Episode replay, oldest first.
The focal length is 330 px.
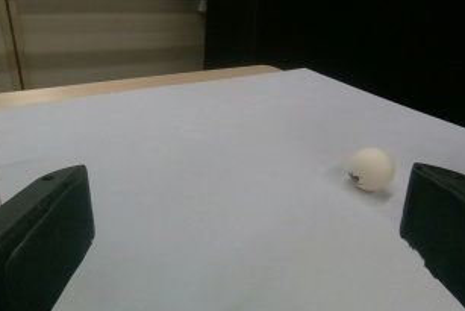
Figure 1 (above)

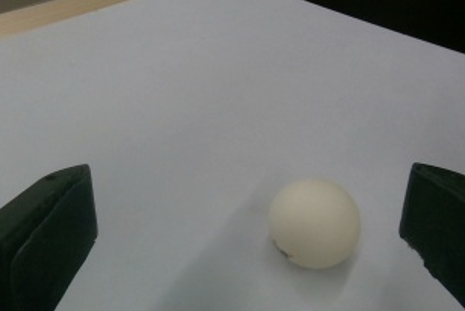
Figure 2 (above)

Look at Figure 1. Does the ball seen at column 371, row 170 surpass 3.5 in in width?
No

